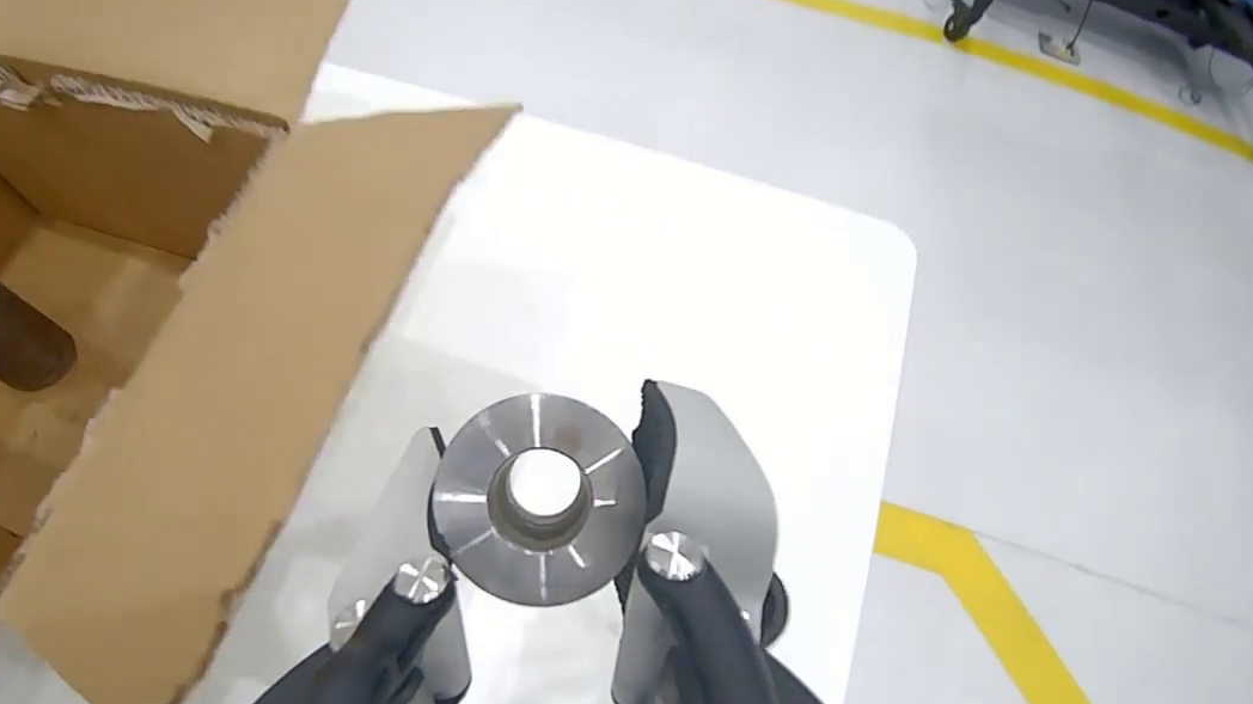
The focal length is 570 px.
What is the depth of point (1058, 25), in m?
1.529
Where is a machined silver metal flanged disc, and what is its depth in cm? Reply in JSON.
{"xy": [541, 484], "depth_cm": 9.9}
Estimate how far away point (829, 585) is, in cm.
34.3
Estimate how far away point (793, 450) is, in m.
0.374
